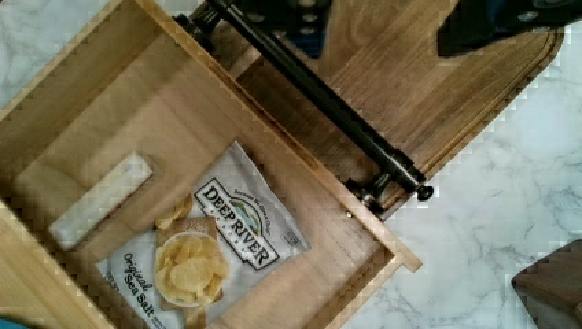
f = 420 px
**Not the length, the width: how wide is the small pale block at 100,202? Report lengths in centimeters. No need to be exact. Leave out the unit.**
3

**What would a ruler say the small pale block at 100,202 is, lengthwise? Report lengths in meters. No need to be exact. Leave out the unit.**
0.12

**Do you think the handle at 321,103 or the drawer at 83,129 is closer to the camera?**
handle

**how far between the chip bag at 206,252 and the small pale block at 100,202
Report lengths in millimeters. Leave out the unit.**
119

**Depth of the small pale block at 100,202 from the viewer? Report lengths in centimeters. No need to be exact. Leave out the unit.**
42

